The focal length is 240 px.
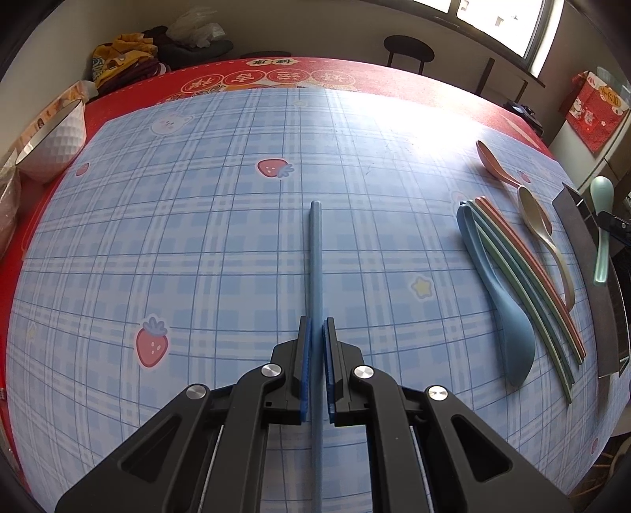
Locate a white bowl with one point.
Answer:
[53, 146]

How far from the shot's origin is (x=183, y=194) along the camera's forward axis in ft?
0.558

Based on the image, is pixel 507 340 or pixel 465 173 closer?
pixel 507 340

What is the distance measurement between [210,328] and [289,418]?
80 millimetres

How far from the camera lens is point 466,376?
120 millimetres

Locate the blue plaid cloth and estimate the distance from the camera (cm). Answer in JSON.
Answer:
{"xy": [198, 237], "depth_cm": 15.3}

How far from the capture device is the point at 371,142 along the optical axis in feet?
0.717

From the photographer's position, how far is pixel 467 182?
0.207 m

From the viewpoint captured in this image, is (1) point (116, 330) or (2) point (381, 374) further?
(1) point (116, 330)

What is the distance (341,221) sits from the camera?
167mm

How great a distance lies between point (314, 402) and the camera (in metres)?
0.110

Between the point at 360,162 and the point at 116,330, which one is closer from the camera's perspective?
the point at 116,330

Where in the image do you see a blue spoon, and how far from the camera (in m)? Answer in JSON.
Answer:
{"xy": [508, 327], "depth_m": 0.124}

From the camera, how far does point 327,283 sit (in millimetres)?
144

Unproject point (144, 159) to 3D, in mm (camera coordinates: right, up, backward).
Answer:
(-176, 108, -192)

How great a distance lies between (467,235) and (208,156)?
232 millimetres

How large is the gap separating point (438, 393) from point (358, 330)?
0.071m

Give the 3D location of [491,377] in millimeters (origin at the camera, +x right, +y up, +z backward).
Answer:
(121, -79, -119)

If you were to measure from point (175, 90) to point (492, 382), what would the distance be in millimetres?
540

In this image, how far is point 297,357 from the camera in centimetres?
8.9

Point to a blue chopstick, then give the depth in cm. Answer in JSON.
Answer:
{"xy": [316, 244], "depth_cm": 15.3}
